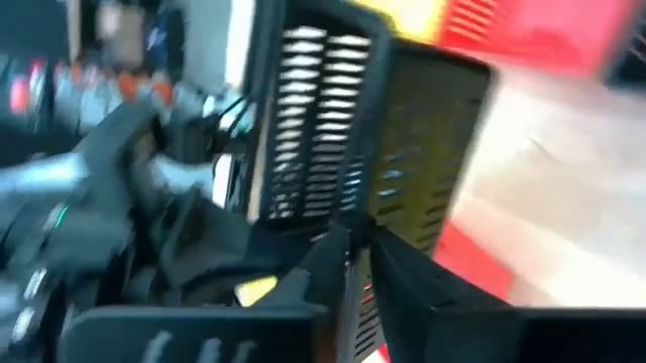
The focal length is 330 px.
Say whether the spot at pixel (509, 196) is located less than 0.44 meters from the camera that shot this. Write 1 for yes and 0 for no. 1
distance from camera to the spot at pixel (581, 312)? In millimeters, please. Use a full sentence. The estimated depth of the spot at pixel (581, 312) from the camera is 36 millimeters.
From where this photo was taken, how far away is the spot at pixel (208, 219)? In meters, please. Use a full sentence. Measured from the camera, the spot at pixel (208, 219) is 0.189 meters away.
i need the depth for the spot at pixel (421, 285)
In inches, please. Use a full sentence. Seen from the camera, the spot at pixel (421, 285) lies at a depth of 2.6 inches.
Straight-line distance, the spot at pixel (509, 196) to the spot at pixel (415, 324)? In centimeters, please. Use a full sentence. As the crow flies, the spot at pixel (509, 196) to the spot at pixel (415, 324) is 25.8 centimeters.
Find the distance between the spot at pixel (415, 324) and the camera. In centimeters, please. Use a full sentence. The camera is separated from the spot at pixel (415, 324) by 6.7 centimeters.
